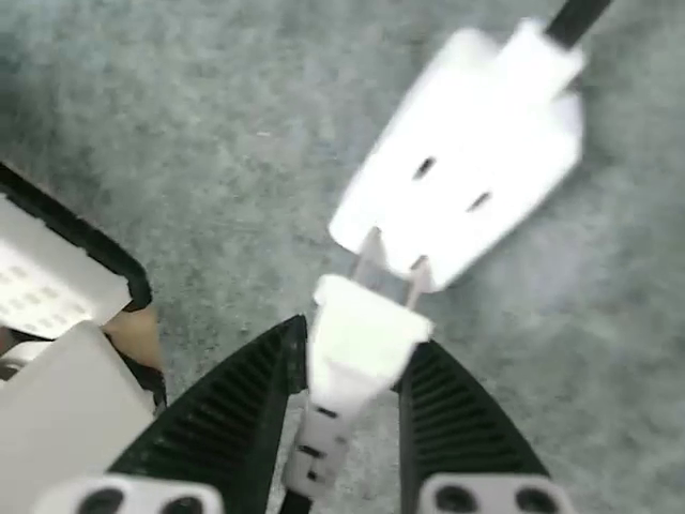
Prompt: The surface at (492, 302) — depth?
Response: About 12.7 centimetres

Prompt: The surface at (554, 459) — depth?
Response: About 15.0 centimetres

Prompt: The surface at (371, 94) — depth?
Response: About 10.8 centimetres

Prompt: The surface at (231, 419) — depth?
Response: About 9.2 centimetres

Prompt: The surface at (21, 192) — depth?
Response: About 15.2 centimetres

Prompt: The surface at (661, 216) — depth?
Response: About 10.4 centimetres

